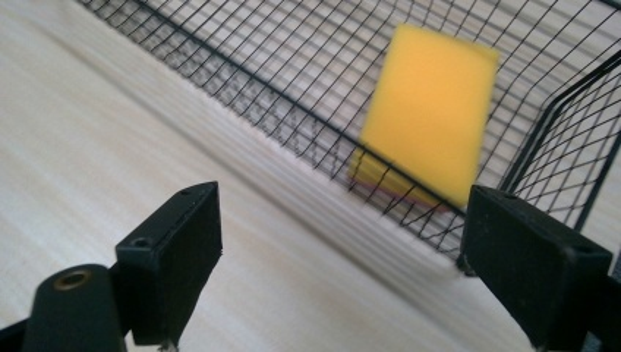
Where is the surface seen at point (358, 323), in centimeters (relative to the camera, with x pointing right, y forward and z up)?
(2.8, 18.4, -8.6)

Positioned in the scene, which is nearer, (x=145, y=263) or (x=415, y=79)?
(x=145, y=263)

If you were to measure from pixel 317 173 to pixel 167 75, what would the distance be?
13.6 cm

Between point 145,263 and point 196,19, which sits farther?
point 196,19

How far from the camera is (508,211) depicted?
0.249 feet

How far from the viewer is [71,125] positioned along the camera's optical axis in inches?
8.94

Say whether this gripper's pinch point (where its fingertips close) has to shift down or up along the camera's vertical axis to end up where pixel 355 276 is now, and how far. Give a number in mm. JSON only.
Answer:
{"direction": "down", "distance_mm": 54}

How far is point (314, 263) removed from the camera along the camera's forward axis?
19.5 centimetres

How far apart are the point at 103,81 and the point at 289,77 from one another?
0.460 ft

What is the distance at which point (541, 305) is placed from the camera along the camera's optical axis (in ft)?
0.21

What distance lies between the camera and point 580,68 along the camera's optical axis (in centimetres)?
23.0

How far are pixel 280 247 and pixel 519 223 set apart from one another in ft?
0.48

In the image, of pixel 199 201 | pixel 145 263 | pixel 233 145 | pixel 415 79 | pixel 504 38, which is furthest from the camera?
pixel 504 38

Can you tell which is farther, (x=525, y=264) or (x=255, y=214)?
(x=255, y=214)

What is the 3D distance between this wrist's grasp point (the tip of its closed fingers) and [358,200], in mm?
96

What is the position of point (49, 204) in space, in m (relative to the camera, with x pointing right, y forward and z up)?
(-0.173, 0.210, -0.019)

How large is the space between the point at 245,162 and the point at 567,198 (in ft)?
0.69

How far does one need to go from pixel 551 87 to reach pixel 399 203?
145 millimetres

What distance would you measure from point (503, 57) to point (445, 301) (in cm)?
18.1

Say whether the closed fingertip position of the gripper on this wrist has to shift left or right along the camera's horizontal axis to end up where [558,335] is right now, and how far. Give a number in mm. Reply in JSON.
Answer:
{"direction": "right", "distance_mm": 41}

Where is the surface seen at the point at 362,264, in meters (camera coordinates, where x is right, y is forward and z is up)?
(0.032, 0.194, -0.054)

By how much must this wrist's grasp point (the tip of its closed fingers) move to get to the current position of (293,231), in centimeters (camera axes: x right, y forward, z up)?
(-1.9, 8.8, -2.8)

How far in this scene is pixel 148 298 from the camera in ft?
0.21

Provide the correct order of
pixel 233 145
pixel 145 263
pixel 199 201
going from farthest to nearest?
pixel 233 145 > pixel 199 201 > pixel 145 263

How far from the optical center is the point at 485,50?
20.1cm

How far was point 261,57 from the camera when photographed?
240 mm

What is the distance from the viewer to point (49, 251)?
0.659 feet
